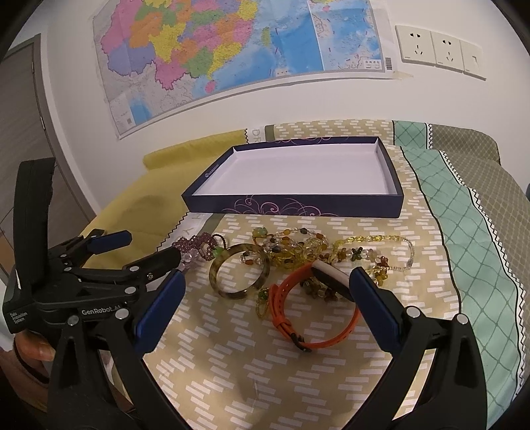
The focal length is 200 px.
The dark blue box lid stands 2.7 cm high.
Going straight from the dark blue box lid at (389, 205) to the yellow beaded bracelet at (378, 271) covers 8.0 cm.
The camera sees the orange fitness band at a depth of 14.7 cm.
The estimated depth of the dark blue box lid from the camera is 19.1 cm.
